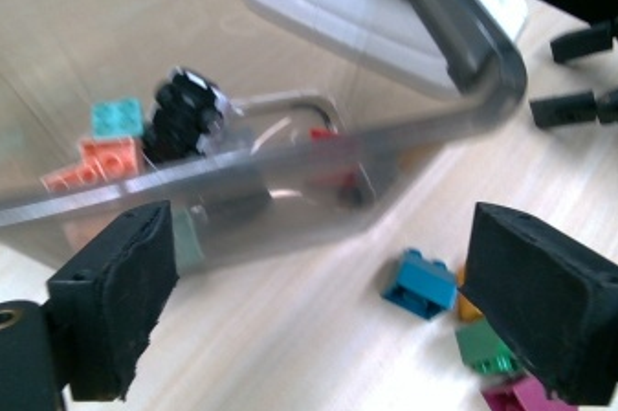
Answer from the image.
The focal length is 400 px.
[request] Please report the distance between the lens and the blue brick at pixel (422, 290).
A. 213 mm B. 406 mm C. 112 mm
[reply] A. 213 mm
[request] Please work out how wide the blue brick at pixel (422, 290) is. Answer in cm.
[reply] 3.2 cm
